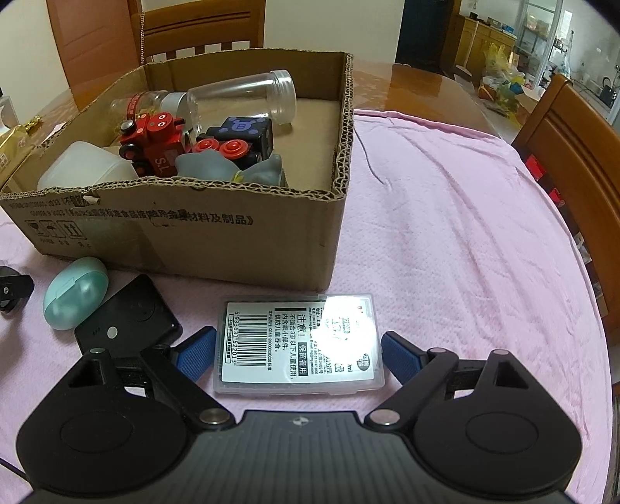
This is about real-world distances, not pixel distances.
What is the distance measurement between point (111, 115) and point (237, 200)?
260mm

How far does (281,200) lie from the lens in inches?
4.22

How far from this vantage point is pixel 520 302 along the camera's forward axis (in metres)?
0.17

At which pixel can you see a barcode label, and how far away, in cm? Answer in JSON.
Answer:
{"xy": [298, 344], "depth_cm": 14.9}

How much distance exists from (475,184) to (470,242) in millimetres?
81

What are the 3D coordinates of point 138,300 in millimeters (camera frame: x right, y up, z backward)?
(-101, -21, -158)

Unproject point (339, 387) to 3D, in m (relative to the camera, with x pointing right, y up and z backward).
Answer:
(0.020, -0.062, -0.138)

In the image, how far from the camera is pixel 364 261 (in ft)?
0.61

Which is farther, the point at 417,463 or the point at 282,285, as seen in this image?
the point at 282,285

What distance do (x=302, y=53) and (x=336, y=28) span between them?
1766 millimetres

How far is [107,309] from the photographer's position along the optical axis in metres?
0.15

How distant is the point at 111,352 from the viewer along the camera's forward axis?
5.45 inches

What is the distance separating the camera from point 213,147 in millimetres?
177

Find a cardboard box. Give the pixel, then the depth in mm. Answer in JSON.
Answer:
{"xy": [217, 240], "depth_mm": 133}

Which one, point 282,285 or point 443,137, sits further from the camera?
point 443,137

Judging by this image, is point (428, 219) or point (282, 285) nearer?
point (282, 285)

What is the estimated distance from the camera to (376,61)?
442 mm

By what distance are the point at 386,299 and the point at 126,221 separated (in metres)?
0.15

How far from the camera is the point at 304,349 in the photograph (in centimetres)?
14.7

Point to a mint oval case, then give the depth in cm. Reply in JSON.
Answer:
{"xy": [73, 292], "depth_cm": 14.1}
